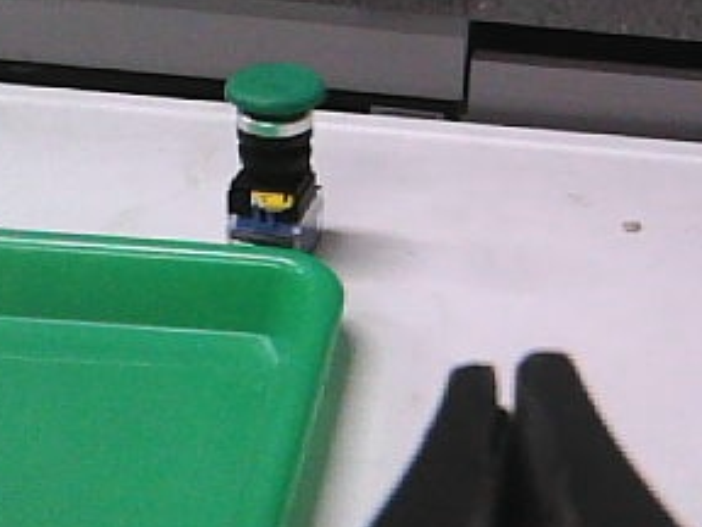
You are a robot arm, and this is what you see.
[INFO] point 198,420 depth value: 42.3 cm
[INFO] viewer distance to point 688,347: 45.5 cm
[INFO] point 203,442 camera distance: 41.4 cm
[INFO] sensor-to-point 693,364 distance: 44.6 cm
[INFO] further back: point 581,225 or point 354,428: point 581,225
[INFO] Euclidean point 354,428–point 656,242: 17.9 cm
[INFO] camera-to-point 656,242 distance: 51.9 cm
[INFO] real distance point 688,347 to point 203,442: 18.3 cm
